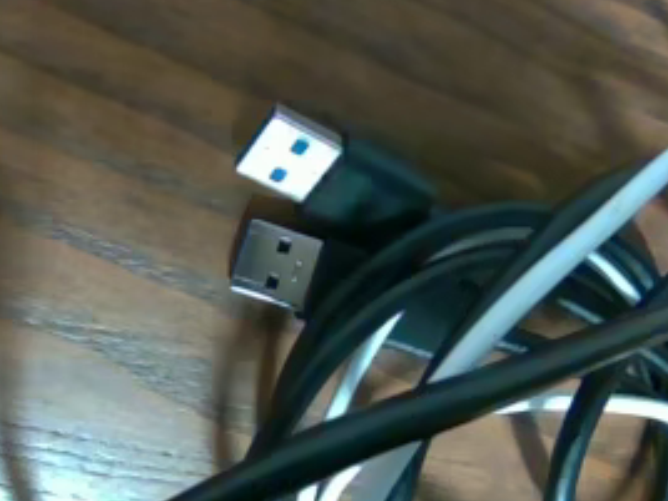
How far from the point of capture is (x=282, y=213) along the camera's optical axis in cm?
13.5

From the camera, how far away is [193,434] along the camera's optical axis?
137 mm

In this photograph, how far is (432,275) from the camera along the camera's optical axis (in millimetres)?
132

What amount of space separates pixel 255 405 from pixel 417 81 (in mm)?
61

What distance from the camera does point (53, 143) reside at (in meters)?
0.121

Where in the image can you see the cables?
(472,387)

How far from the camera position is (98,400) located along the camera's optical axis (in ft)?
0.429

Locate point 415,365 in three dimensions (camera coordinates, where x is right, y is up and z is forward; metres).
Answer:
(0.013, -0.020, 0.142)

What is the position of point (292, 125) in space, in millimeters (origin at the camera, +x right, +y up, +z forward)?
(-7, 20, 130)

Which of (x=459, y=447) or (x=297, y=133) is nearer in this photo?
(x=297, y=133)

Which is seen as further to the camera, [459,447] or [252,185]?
[459,447]

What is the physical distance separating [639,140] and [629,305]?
3.0 centimetres

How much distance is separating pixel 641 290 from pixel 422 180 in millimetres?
43

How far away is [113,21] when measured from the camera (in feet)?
0.399

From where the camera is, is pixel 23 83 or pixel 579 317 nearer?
pixel 23 83

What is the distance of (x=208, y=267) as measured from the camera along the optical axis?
0.436ft

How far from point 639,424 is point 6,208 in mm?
125

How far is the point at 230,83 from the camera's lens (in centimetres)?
12.9
